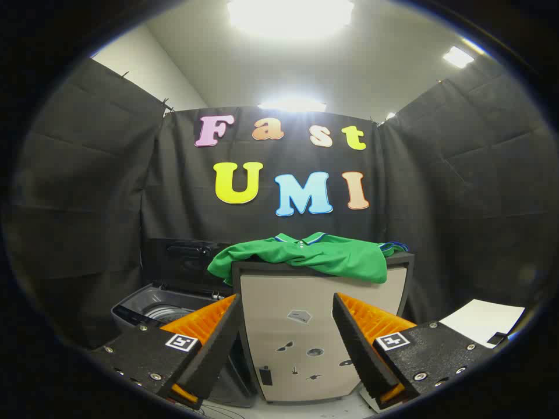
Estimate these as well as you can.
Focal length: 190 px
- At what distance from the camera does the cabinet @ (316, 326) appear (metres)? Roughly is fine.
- 0.31 m
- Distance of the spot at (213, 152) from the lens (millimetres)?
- 1168 mm
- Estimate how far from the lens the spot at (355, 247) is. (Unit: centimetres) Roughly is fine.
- 37 cm
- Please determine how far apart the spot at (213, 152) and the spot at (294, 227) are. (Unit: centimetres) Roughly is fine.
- 77 cm
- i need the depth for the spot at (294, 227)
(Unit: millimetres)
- 1108 mm
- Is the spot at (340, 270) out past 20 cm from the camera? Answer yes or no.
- Yes
